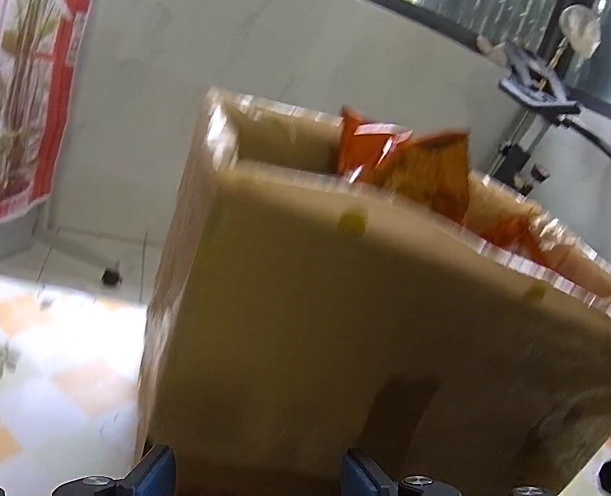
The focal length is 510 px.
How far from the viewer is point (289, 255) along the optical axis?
0.178m

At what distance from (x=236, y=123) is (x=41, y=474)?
254 mm

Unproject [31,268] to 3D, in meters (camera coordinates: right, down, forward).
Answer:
(-0.738, 0.035, 1.243)

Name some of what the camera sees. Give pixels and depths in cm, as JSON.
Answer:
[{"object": "cardboard box", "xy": [332, 313], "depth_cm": 19.1}]

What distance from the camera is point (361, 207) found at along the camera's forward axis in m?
0.177

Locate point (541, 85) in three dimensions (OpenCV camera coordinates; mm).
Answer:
(693, -499, 1339)

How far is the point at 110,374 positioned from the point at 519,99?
1097 mm

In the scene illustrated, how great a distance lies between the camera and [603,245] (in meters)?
1.297

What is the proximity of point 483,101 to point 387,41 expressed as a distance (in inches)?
15.96

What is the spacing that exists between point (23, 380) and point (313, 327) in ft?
0.779

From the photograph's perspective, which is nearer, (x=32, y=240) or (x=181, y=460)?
(x=181, y=460)

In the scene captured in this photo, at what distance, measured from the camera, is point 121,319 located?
0.417 metres

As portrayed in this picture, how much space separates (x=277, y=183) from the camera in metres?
0.169

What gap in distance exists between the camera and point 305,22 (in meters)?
1.440

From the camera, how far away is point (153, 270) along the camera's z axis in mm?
1464

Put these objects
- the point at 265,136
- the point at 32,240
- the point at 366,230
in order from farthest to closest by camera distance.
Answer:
the point at 32,240 > the point at 265,136 > the point at 366,230

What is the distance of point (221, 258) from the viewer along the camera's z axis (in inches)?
6.90

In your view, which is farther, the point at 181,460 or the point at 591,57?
the point at 591,57
